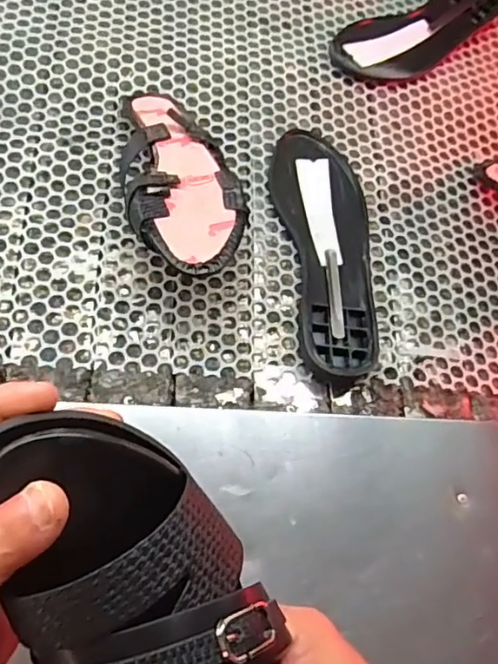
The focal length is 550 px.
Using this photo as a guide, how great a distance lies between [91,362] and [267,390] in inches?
5.70

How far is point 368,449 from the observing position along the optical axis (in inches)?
17.00

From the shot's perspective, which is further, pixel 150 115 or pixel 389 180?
pixel 389 180

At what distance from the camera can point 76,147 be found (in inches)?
19.86

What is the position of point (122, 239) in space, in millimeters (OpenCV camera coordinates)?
(-111, -81, 481)

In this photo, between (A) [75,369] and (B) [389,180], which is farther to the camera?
(B) [389,180]

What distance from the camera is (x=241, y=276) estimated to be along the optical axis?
492mm

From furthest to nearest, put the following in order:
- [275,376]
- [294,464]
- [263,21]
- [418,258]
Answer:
1. [263,21]
2. [418,258]
3. [275,376]
4. [294,464]

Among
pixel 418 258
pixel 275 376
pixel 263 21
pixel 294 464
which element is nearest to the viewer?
pixel 294 464

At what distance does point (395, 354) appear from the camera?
0.493 m

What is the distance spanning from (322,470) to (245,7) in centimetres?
49.2

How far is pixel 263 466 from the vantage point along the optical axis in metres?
0.411

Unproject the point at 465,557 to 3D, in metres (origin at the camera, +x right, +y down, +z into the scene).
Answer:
(0.163, 0.171, 0.419)

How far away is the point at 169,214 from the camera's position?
16.22 inches

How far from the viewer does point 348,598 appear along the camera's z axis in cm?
38.9

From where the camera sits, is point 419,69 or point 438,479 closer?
point 438,479

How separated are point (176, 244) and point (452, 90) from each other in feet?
1.341

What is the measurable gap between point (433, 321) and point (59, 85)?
413mm

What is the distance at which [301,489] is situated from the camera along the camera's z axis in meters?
0.412

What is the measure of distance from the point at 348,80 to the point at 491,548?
46.9cm

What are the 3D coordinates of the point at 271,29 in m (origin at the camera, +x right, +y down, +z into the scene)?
(0.023, -0.320, 0.601)

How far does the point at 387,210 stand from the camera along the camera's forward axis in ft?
1.810

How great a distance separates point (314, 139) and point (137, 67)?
0.609 ft
